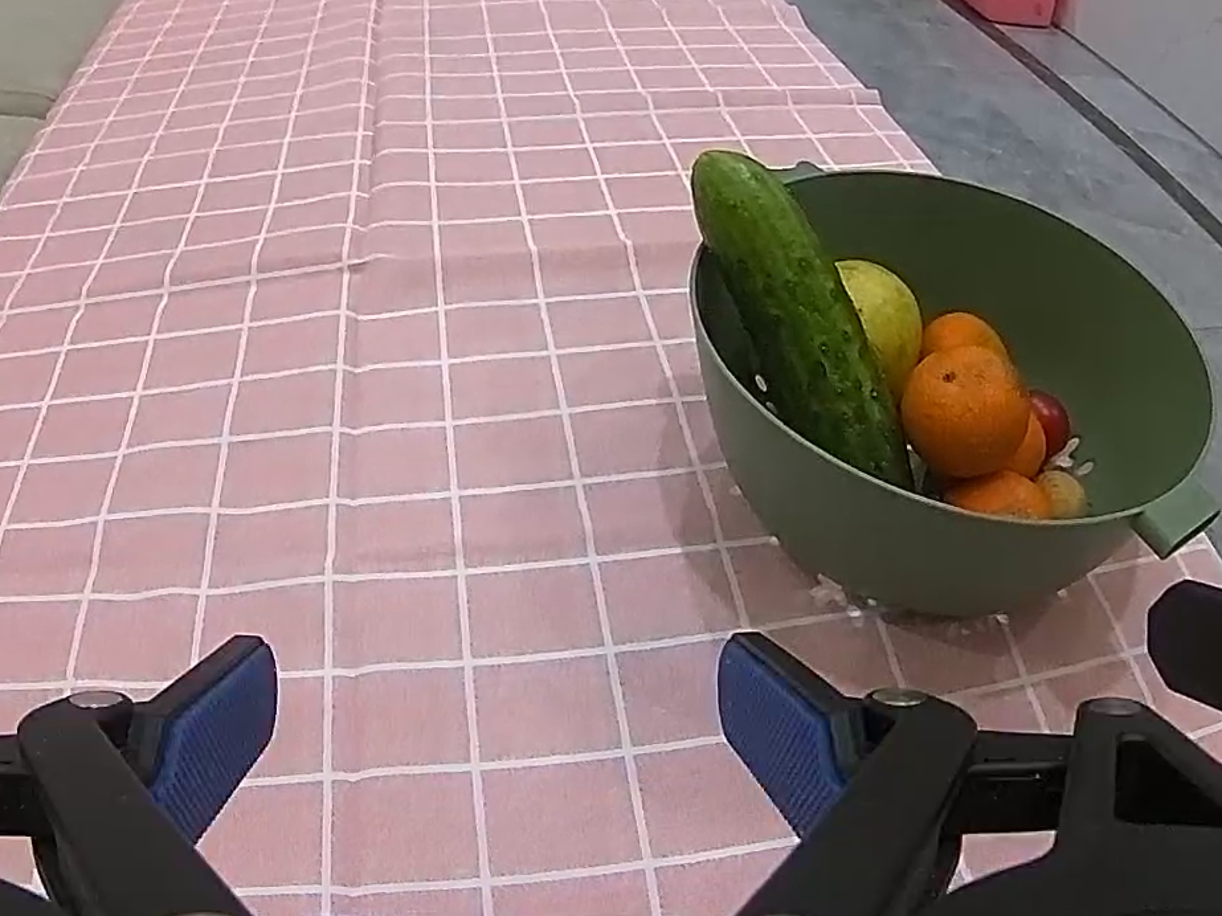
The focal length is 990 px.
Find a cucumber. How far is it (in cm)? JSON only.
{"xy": [818, 367], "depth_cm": 31.2}
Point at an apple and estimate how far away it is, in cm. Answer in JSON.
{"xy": [1054, 414], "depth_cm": 34.6}
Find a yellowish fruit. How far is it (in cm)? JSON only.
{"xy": [891, 319], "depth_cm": 34.4}
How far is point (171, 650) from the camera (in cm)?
32.0
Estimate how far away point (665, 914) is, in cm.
24.9
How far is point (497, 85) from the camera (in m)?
0.63
